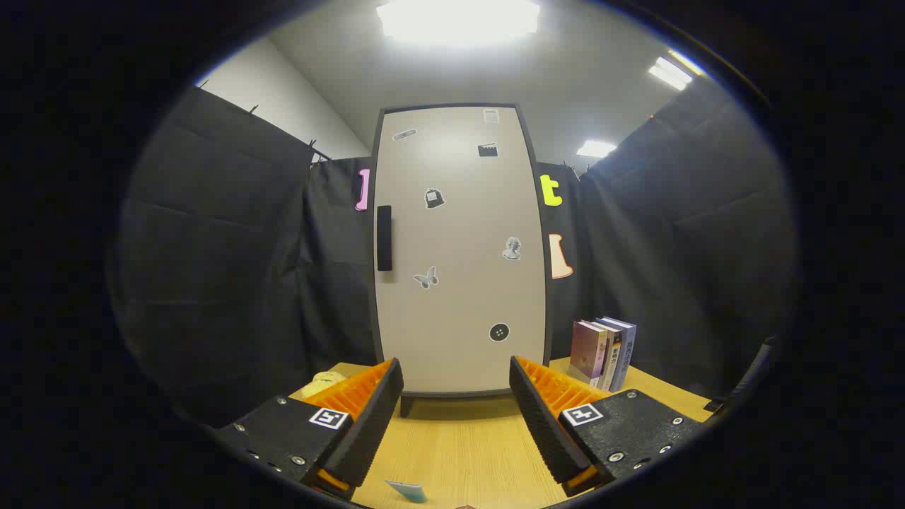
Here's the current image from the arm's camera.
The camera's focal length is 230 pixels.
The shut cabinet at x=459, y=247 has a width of fourteen inches.
